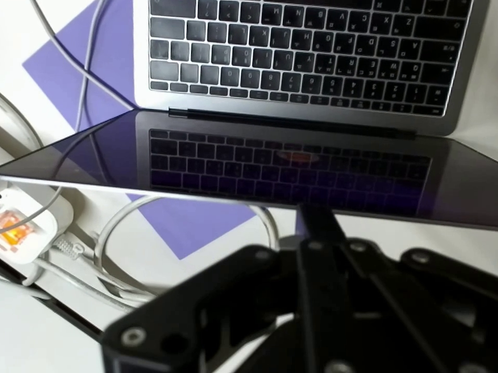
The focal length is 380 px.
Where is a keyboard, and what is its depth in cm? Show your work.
Position in the image: (359, 55)
Edges: (150, 58), (458, 58)
Apparent span = 458 - 150 = 308 px
True span ≈ 27.6 cm
Distance from the camera = focal length × true span / apparent span = 380 × 27.6 / 308 = 34.1 cm
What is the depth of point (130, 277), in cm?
45.1
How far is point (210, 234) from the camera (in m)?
0.42
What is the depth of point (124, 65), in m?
0.36
